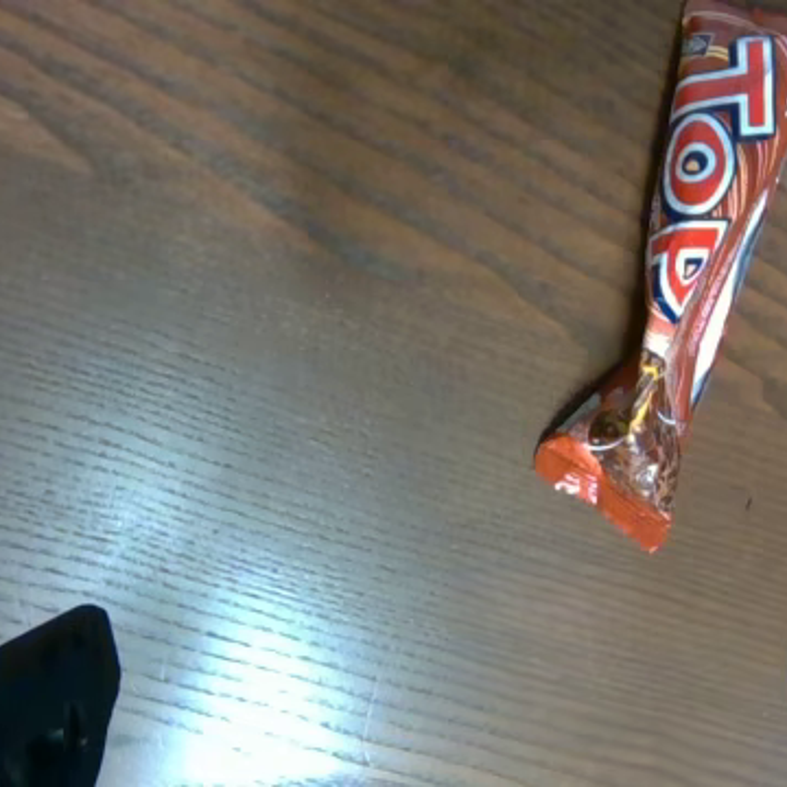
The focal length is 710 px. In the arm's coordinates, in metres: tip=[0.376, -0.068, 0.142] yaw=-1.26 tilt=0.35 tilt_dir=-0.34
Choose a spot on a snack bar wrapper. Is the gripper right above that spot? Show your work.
Snack bar wrapper: at (757, 62)
Where the gripper would land: (355, 417)
Gap right in the picture ≈ 0.119 m
Gap up in the picture ≈ 0.112 m
Picture right, in the arm's axes = (cos(yaw), sin(yaw)) = (cos(-1.26), sin(-1.26)) = (0.306, -0.952)
Picture up, in the arm's axes = (-sin(yaw), cos(yaw)) = (0.952, 0.306)
Move = gap right * picture right + gap up * picture up = 0.119 * (0.306, -0.952) + 0.112 * (0.952, 0.306) = (0.143, -0.079) m
Target = tip + move = (0.376, -0.068) + (0.143, -0.079) = (0.519, -0.147) m
Distance to move = sqrt(0.143^2 + (-0.079)^2) = 0.163 m
Lined up (within 0.02 m)? 0.163 >= 0.02, so no
